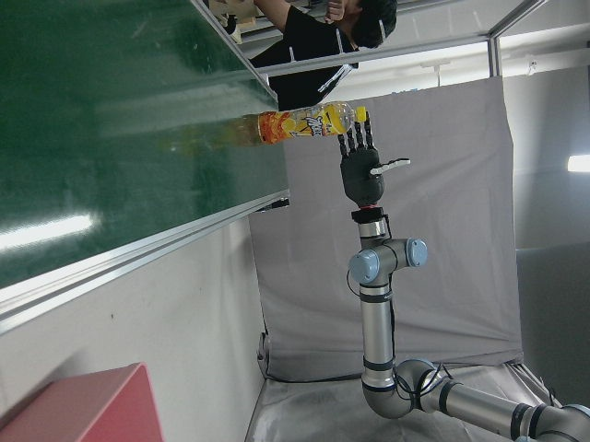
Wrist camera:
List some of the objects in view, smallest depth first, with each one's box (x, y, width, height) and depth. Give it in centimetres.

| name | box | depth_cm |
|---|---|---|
| red box | [0, 363, 164, 79] | 49.8 |
| orange drink bottle | [258, 101, 108, 44] | 87.7 |
| grey curtain | [250, 78, 272, 303] | 147.1 |

